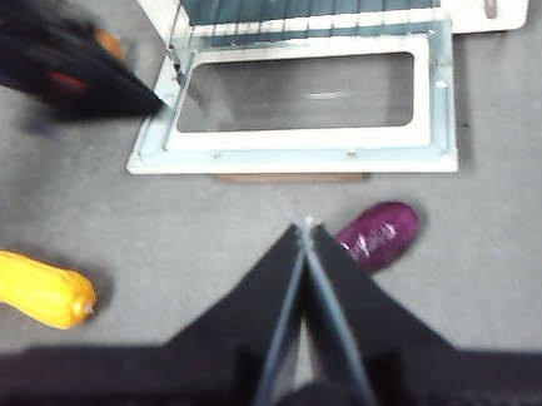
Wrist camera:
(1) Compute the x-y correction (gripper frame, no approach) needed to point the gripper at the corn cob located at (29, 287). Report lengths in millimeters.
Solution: left 227 millimeters and down 215 millimeters
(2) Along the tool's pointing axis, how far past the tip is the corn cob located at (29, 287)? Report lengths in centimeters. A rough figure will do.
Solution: 27 centimeters
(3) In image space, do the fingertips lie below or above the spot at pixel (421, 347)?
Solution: above
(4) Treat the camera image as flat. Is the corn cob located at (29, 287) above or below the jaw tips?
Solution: below
